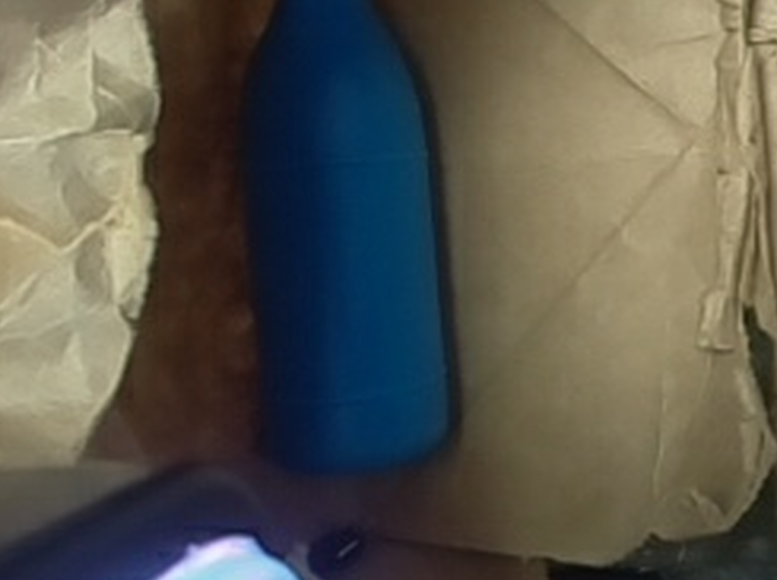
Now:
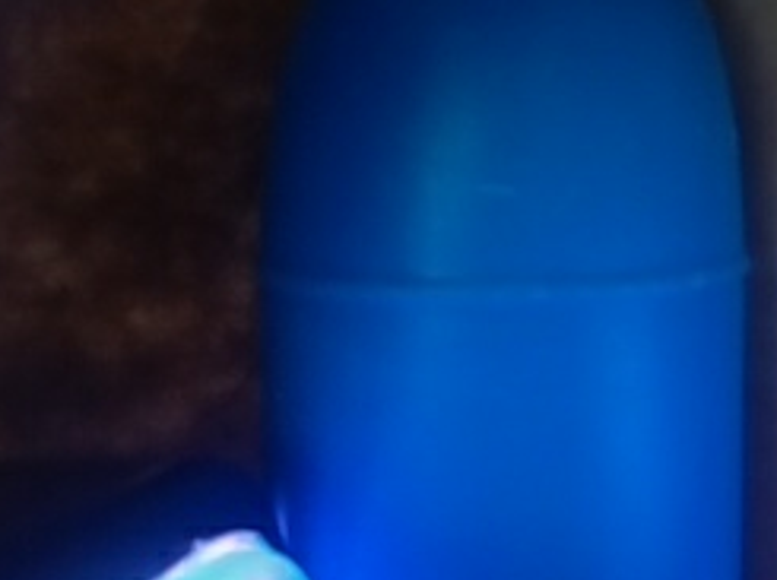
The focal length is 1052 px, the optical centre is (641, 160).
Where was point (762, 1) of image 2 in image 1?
[421, 55]
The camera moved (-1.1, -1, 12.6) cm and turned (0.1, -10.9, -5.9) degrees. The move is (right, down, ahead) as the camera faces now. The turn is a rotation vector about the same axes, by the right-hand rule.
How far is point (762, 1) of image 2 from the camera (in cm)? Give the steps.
In image 1: (421, 55)
Lens distortion: small
Corrected for the turn = (421, 55) rotated by (-0.1, 10.9, 5.9) degrees = (635, 48)
Shift in x = 635 - 762 = -127 px
Pixels from centre = 635 - 641 = -6 px
Depth = (focal length · move right - pixels from centre · move ahead) / shift = (1052 · (-1.1) - (-6) · 12.6) / (-127) = (-1157.2 - (-75.6)) / (-127) = -1081.6 / (-127) = 8.5 cm
